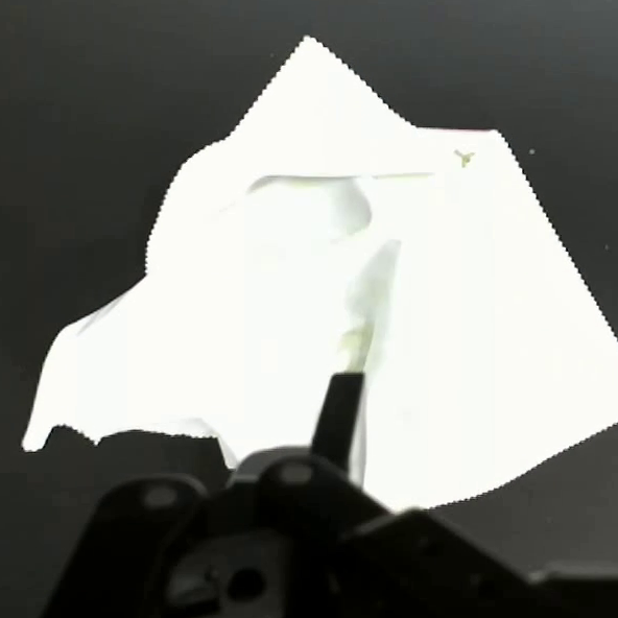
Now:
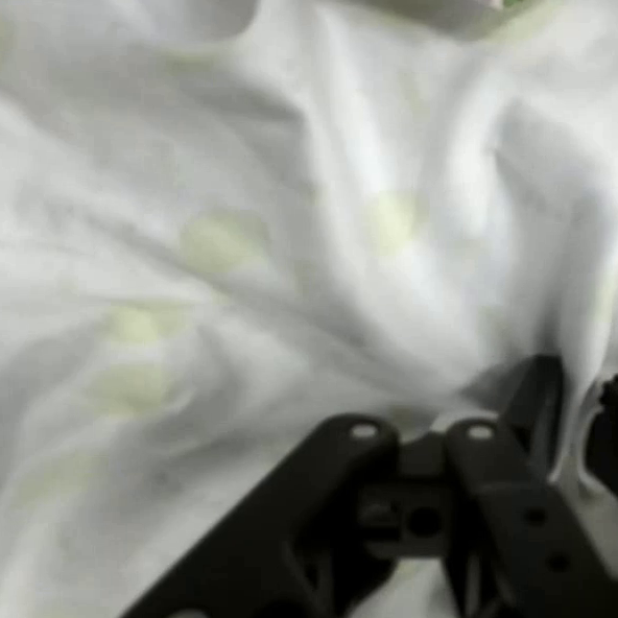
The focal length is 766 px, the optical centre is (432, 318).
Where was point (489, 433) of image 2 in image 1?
on the gripper
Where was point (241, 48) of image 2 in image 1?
[426, 247]
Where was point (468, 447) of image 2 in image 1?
on the gripper
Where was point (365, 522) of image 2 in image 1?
on the gripper
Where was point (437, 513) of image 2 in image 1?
on the gripper
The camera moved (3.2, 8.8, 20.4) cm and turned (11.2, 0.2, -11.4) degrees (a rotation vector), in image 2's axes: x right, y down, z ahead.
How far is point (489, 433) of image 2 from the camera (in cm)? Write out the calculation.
In image 1: it moves with the camera, so can't triangulate
Depth ≈ 12.4 cm
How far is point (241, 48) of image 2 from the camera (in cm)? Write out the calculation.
In image 1: (426, 247)
Lens distortion: small
Without the rotation = (426, 247) rotated by (-11.2, -0.2, 11.4) degrees = (423, 396)
Shift in y = 396 - 48 = 348 px
Pixels from centre = 396 - 318 = 78 px
Depth = (focal length · move down - pixels from centre · move ahead) / shift = (766 · 8.8 - 78 · 20.4) / 348 = (6740.8 - 1591.2) / 348 = 5149.6 / 348 = 14.8 cm
